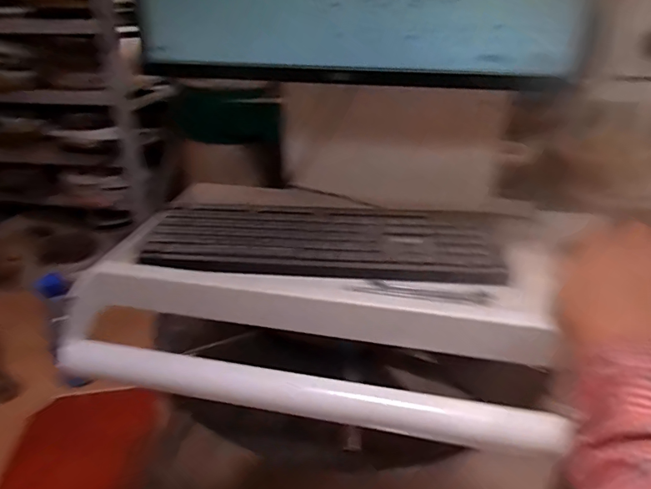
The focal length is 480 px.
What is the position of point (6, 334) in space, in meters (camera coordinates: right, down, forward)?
(-0.628, 0.176, 0.953)

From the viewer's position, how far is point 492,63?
523 millimetres

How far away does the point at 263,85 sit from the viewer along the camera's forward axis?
82.72 inches

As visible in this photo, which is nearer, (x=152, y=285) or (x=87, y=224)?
(x=152, y=285)

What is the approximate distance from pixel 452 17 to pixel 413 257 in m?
0.258

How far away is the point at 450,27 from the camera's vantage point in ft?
1.681

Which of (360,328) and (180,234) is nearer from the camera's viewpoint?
(360,328)

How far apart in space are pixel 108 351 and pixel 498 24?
0.514 metres

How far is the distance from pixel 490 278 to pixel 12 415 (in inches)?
28.58

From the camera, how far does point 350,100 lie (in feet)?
2.084

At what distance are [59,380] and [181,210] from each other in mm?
429

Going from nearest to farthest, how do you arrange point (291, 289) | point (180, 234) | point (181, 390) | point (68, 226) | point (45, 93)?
1. point (181, 390)
2. point (291, 289)
3. point (180, 234)
4. point (45, 93)
5. point (68, 226)

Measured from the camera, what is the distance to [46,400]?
77.6 centimetres

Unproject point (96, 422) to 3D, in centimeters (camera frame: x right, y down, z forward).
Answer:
(-34.8, 27.0, 73.5)

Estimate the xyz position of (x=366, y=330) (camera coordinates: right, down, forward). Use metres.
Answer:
(0.043, 0.090, 0.510)

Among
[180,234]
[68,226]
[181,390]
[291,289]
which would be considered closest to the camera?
[181,390]

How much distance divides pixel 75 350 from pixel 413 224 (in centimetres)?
40.0

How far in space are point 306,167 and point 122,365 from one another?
1.181 ft

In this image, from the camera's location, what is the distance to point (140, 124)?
82.73 inches

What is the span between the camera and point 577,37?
49.3 cm

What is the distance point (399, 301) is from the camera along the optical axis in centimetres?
50.9

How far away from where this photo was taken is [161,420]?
78.2cm

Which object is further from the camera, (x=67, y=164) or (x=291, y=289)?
(x=67, y=164)
